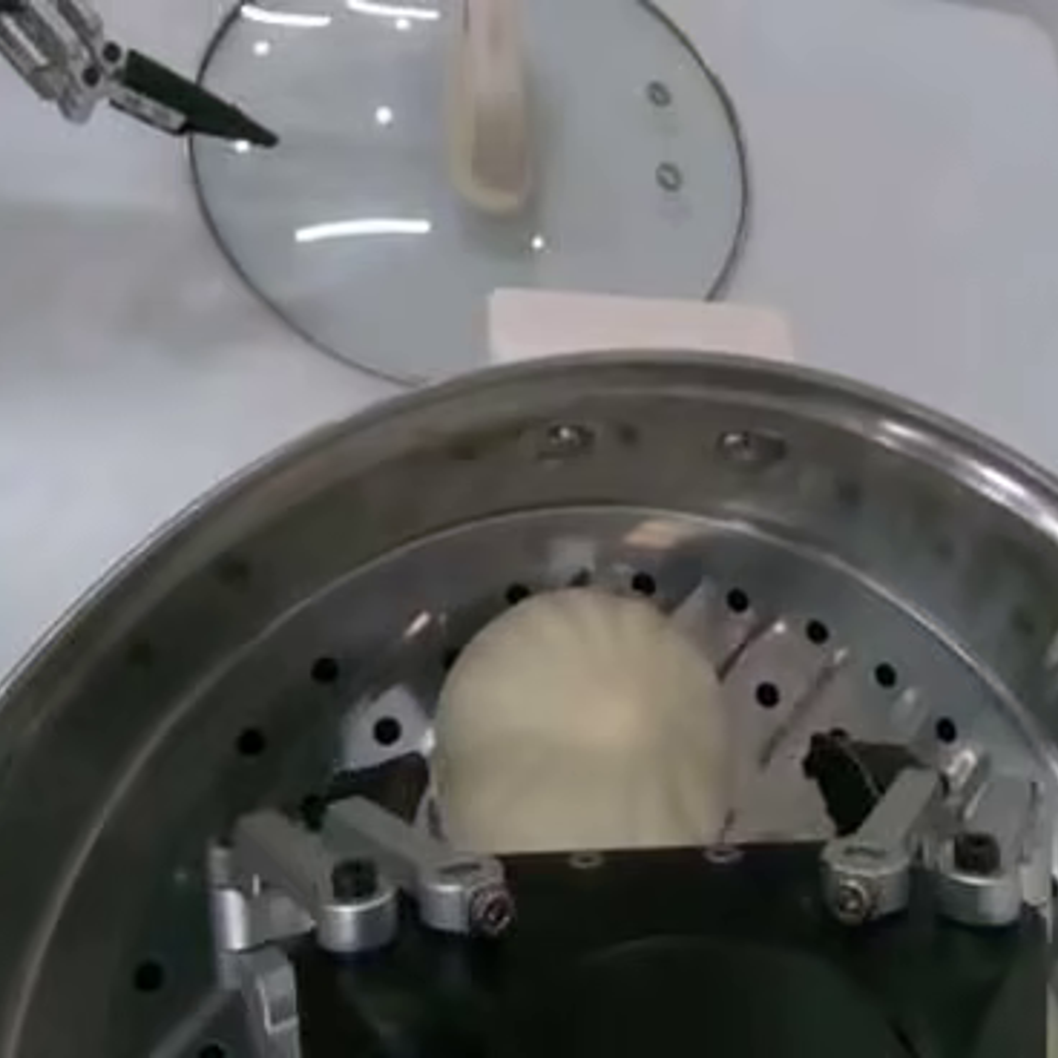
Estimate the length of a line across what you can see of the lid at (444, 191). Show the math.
Physical size ≈ 27.2 cm
Edges: (199, 191), (746, 191)
Apparent size = 746 − 199 = 547 px
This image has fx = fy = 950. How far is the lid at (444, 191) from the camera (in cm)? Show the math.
Distance from the camera = focal length × physical size ÷ apparent size = 950 × 27.2 ÷ 547 = 47.2 cm
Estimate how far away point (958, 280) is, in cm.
51.6
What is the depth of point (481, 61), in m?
0.43
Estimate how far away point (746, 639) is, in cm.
26.5
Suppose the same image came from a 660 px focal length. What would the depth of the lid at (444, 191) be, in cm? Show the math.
Distance from the camera = focal length × physical size ÷ apparent size = 660 × 27.2 ÷ 547 = 32.8 cm
